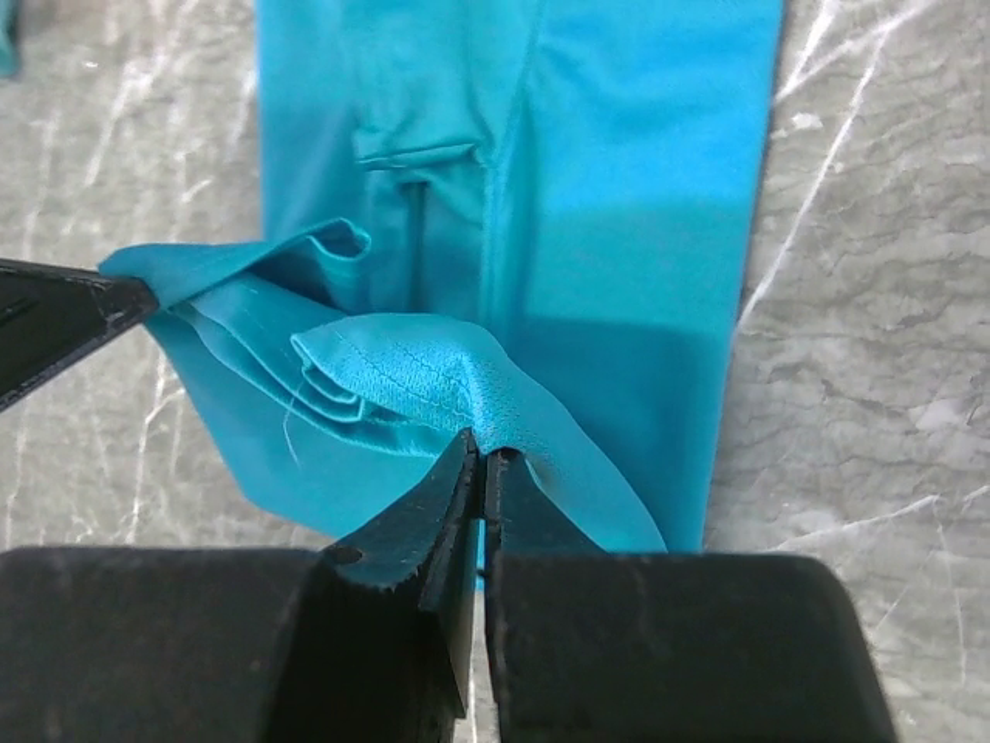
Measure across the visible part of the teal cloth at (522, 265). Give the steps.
Real span ≈ 21.2 cm
Endpoints: (167, 246), (742, 278)
Span in pixels = sqrt((742 - 167)^2 + (278 - 246)^2) = 576 px
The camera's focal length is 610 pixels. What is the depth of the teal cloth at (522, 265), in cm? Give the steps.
Distance = focal length * real span / span in pixels = 610 * 21.2 / 576 = 22.5 cm
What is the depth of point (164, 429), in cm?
38.1
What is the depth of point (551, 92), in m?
0.22
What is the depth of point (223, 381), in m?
0.25
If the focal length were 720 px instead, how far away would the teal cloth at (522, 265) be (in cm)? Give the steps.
Distance = focal length * real span / span in pixels = 720 * 21.2 / 576 = 26.5 cm
